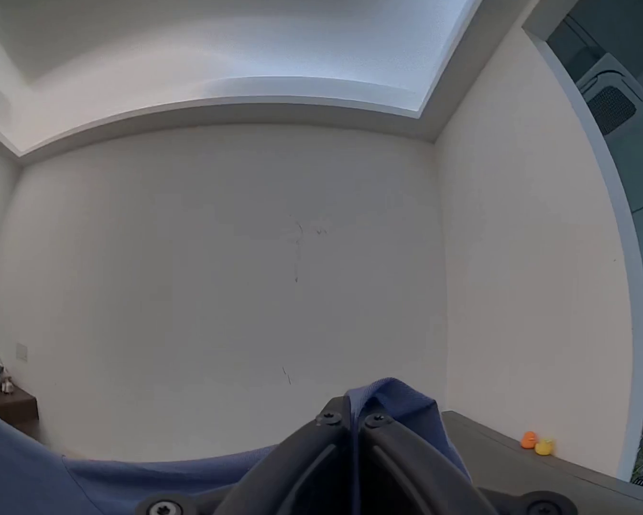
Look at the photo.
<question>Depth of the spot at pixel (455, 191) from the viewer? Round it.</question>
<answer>1.09 m</answer>
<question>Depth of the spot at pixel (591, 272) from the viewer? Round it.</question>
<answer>0.38 m</answer>
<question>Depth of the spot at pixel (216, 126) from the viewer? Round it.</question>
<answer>1.34 m</answer>
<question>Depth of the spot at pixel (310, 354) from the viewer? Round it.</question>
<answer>1.02 m</answer>
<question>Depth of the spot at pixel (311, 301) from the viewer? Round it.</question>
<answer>1.09 m</answer>
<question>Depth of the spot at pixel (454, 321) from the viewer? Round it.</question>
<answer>1.00 m</answer>
